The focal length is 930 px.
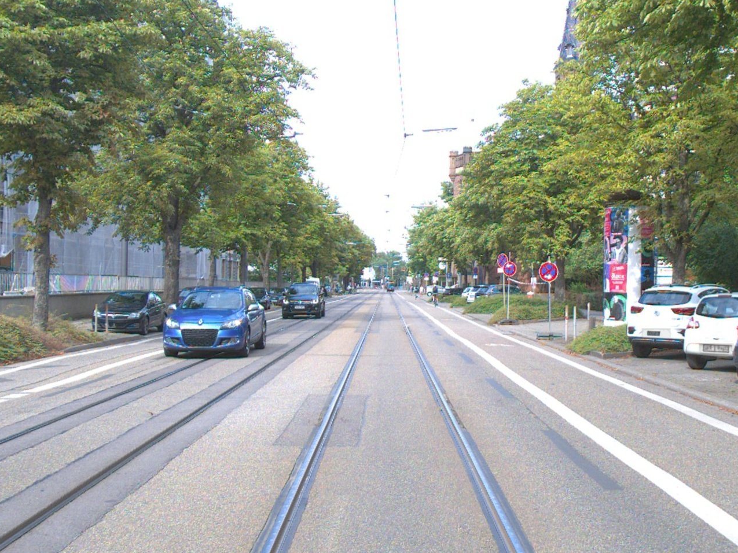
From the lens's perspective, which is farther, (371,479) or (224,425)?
(224,425)

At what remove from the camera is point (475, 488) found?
7107mm

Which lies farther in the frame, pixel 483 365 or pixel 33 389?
pixel 483 365

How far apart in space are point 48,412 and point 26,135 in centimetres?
1248

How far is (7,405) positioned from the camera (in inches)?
484

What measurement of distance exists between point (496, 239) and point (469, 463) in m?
59.7

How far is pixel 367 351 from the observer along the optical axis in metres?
22.2

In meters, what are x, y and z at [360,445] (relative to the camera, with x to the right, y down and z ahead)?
(-0.08, 1.56, 9.02)

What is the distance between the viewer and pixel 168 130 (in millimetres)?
37049

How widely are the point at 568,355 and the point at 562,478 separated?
1533 centimetres

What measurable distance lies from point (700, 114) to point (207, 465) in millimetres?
19435

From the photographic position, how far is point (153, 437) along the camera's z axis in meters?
9.36

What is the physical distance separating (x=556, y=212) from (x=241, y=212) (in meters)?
16.3

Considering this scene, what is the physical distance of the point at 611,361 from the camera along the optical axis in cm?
1995

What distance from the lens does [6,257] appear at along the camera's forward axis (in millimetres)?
49534

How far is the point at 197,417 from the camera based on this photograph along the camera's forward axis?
10929mm

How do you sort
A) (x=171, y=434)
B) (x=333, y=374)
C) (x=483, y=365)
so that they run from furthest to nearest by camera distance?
1. (x=483, y=365)
2. (x=333, y=374)
3. (x=171, y=434)

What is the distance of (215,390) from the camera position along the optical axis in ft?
44.9

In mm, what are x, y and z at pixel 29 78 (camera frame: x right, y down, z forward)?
(-7815, -4337, 21757)

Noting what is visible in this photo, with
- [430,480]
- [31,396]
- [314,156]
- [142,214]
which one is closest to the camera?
[430,480]

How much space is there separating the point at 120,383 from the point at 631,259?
1823cm

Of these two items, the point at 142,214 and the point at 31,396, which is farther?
the point at 142,214

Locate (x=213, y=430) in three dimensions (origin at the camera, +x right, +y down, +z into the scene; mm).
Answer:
(-1626, 1537, 9841)
